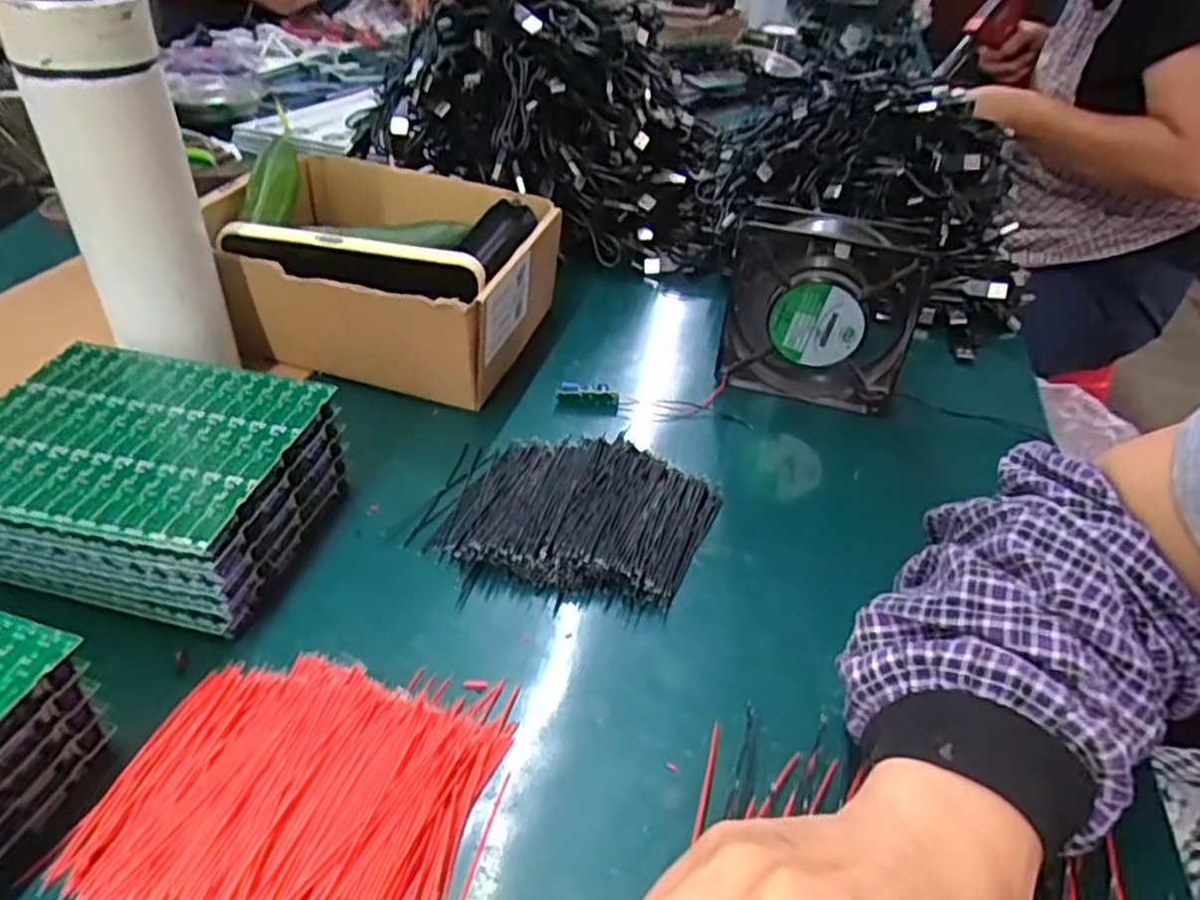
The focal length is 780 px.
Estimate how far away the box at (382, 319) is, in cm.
55.9
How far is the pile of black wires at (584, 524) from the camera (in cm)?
43.1
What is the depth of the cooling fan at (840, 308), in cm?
52.5
